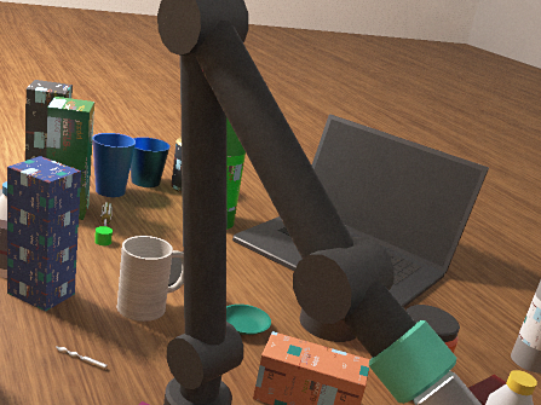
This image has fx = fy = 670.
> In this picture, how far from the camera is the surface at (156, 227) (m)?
About 1.29 m.
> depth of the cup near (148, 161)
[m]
About 1.43 m.
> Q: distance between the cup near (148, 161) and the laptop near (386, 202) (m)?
About 0.50 m.
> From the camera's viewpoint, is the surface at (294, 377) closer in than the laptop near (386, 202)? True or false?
True.
